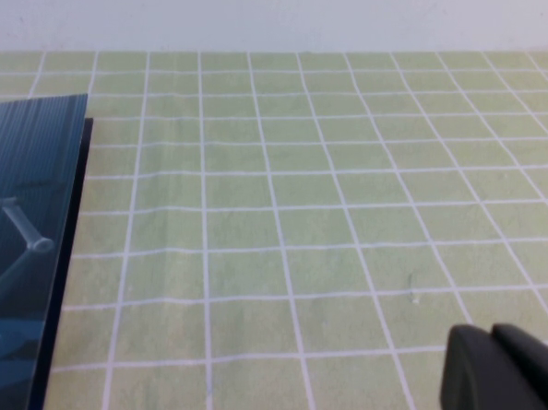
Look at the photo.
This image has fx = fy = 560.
The range from the camera to the spot at pixel (260, 386) is 27 centimeters.
The spot at pixel (383, 203) appears at a camera distance of 39 centimeters.
The z-distance from the camera to the spot at pixel (402, 147) is 45 centimeters.
The estimated distance from the spot at pixel (402, 147) to the spot at pixel (260, 386) is 25 centimeters.
A string stretched from the spot at pixel (383, 203) to the spot at pixel (289, 93) would measure 16 centimeters.
The estimated depth of the spot at pixel (289, 93) from the camera is 50 centimeters.
The depth of the spot at pixel (58, 146) is 40 centimeters.
